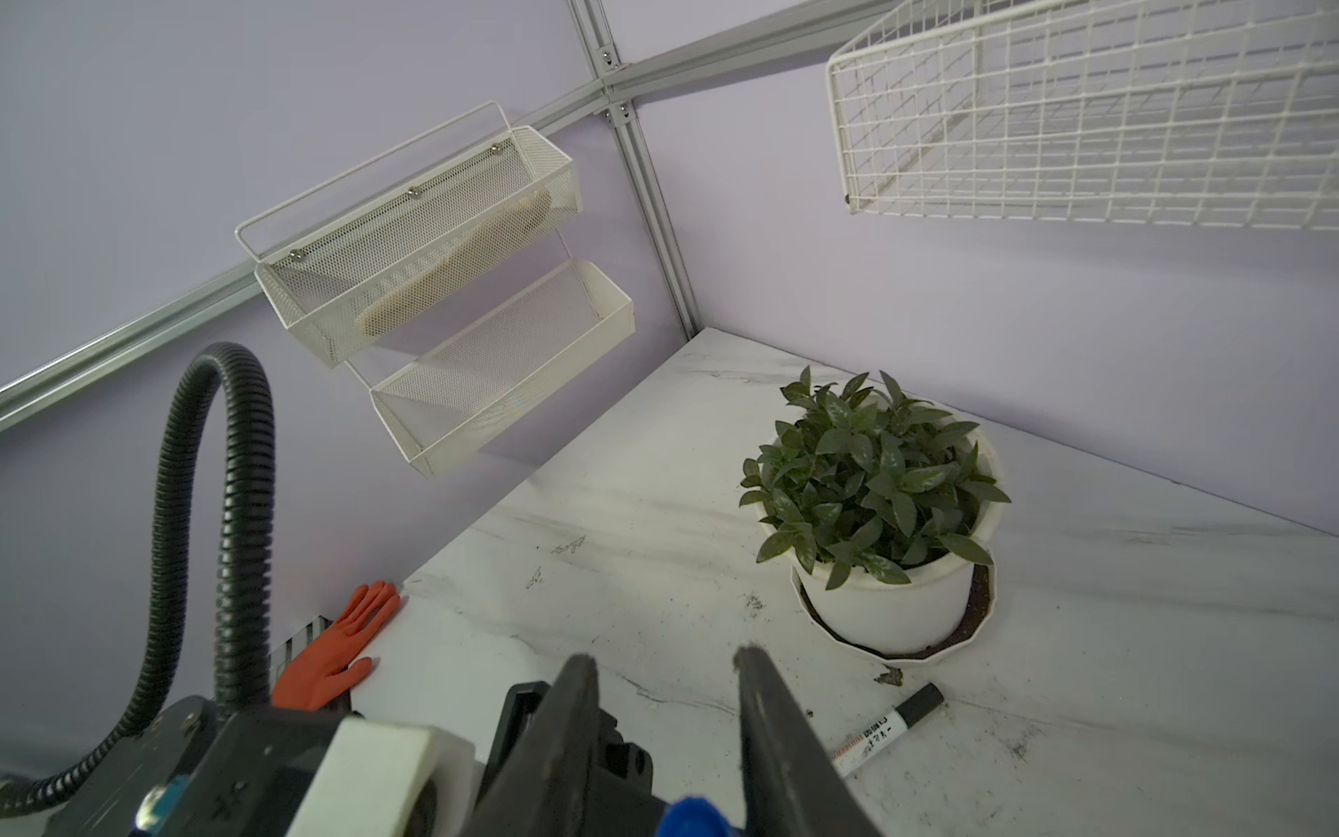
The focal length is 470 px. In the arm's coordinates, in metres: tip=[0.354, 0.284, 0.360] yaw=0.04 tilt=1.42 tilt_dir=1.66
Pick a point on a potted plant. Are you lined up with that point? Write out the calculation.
Potted plant: pixel (877, 508)
Where the gripper would land if lowered straight down: below the image
Gap right in the image: about 0.088 m
Gap up in the image: about 0.148 m
Image right, in the arm's axes = (cos(yaw), sin(yaw)) = (cos(0.04), sin(0.04)) = (0.999, 0.040)
Image up, in the arm's axes = (-sin(yaw), cos(yaw)) = (-0.040, 0.999)
Move = gap right * image right + gap up * image up = 0.088 * (0.999, 0.040) + 0.148 * (-0.040, 0.999) = (0.082, 0.151) m
New position = tip + move = (0.354, 0.284) + (0.082, 0.151) = (0.436, 0.435) m
Distance to move = sqrt(0.082^2 + 0.151^2) = 0.172 m
Lined up (within 0.02 m)? 0.172 >= 0.02, so no
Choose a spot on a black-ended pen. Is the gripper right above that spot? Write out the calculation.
Black-ended pen: pixel (888, 731)
Where the gripper would land if lowered straight down: below the image
Gap right in the image: about 0.065 m
Gap up in the image: about 0.097 m
Image right, in the arm's axes = (cos(yaw), sin(yaw)) = (cos(0.04), sin(0.04)) = (0.999, 0.040)
Image up, in the arm's axes = (-sin(yaw), cos(yaw)) = (-0.040, 0.999)
Move = gap right * image right + gap up * image up = 0.065 * (0.999, 0.040) + 0.097 * (-0.040, 0.999) = (0.061, 0.100) m
New position = tip + move = (0.354, 0.284) + (0.061, 0.100) = (0.415, 0.384) m
Distance to move = sqrt(0.061^2 + 0.100^2) = 0.117 m
Lined up (within 0.02 m)? 0.117 >= 0.02, so no
